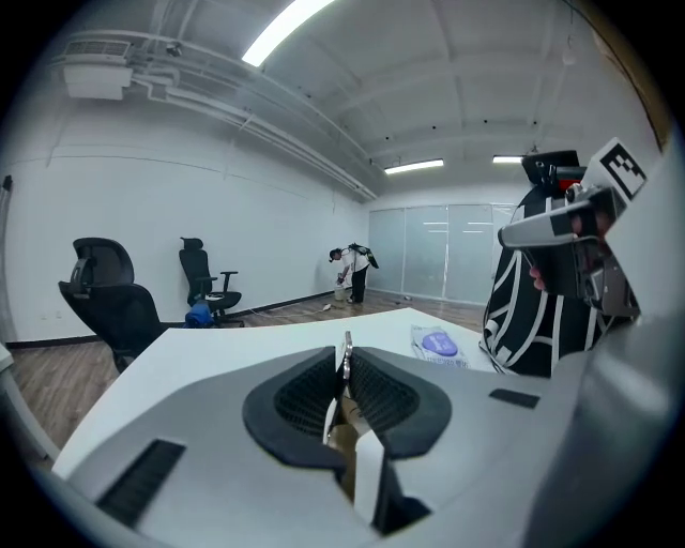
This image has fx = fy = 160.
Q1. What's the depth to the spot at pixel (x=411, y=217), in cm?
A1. Maybe 401.2 centimeters.

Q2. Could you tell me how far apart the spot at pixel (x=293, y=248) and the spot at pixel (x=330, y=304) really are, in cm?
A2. Straight line: 127.4 centimeters.

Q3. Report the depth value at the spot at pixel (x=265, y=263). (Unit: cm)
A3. 248.7 centimeters, roughly.

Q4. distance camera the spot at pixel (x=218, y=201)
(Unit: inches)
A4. I'd say 69.0 inches.

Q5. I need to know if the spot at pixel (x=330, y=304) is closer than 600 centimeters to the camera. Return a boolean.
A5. true

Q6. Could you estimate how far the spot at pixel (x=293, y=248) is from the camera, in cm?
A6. Depth: 292.3 centimeters.

